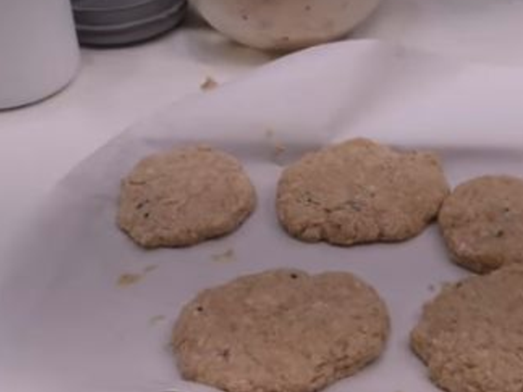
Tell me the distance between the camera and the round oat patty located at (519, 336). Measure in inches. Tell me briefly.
Maybe 27.9 inches.
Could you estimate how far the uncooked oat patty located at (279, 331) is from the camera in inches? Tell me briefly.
28.4 inches, roughly.
